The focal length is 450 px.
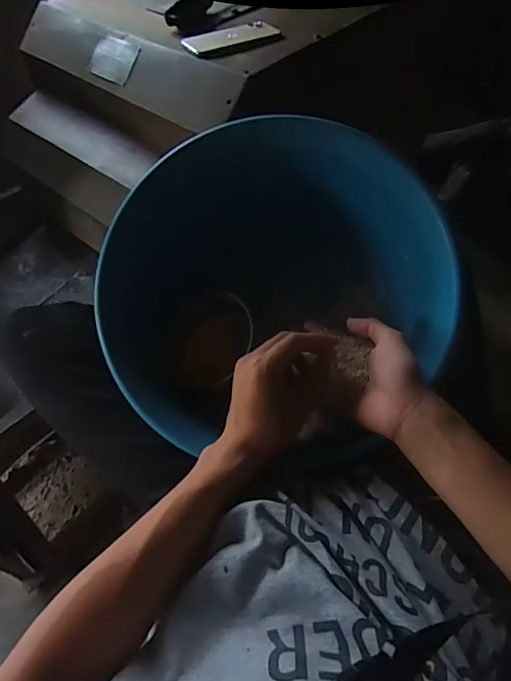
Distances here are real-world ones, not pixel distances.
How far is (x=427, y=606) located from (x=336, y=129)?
467 millimetres

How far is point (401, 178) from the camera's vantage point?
494 mm

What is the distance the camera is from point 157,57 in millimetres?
751

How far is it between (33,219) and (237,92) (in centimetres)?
64.3

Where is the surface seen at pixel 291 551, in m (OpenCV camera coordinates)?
(0.029, 0.168, 0.359)

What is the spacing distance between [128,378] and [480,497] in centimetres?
35.1

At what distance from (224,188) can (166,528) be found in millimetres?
358

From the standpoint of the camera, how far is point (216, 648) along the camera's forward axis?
335 mm

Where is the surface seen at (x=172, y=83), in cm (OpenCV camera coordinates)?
(-13.3, -41.5, 72.9)

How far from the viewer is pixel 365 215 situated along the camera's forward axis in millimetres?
536

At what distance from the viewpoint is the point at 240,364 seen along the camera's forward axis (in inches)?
17.03

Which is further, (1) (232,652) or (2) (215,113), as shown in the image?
(2) (215,113)

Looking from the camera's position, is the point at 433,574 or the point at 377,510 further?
the point at 377,510

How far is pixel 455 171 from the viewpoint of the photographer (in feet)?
4.51

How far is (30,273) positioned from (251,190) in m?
0.71

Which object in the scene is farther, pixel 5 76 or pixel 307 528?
pixel 5 76

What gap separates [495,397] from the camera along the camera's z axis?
48.02 inches

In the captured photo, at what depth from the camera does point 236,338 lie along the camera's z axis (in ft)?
1.79

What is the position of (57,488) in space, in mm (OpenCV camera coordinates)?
(-457, 342, 1041)

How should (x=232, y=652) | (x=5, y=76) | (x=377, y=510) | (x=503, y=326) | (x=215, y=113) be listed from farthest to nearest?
(x=503, y=326)
(x=5, y=76)
(x=215, y=113)
(x=377, y=510)
(x=232, y=652)

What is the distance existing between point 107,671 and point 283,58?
0.77 meters

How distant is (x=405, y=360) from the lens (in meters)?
0.42

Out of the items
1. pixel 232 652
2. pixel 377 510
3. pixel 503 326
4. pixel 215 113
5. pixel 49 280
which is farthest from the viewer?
pixel 503 326
